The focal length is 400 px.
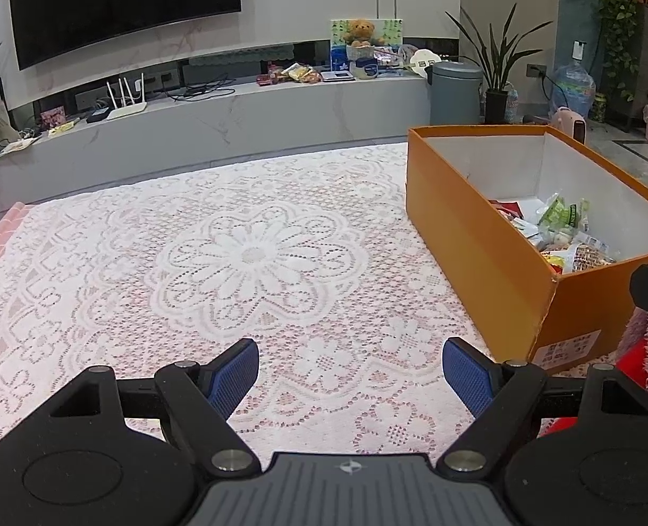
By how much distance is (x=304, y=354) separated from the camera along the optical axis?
0.33m

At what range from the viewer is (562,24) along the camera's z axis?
1840 millimetres

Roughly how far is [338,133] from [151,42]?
1.06 meters

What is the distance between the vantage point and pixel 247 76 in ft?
6.16

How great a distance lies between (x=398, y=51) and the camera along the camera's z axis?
1.80 metres

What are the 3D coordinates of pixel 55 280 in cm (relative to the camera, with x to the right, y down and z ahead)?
(-36.0, 2.5, 44.2)

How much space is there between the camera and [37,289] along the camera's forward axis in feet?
1.39

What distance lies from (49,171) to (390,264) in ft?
6.26

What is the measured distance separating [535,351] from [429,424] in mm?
94

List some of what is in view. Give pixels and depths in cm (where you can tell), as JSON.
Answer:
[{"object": "lace-covered table", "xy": [220, 257]}, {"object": "open orange box", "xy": [475, 236], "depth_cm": 31.4}]

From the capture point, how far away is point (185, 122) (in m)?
1.65

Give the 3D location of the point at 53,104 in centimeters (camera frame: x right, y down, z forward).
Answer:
(-148.0, -83.2, 165.7)

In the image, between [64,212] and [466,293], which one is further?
[64,212]

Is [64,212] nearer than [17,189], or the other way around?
[64,212]

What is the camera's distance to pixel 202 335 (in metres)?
0.36

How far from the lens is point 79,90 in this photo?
163.6cm

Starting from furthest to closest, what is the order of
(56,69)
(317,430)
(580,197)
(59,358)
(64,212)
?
(56,69) → (64,212) → (580,197) → (59,358) → (317,430)

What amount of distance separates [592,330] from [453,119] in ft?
5.38
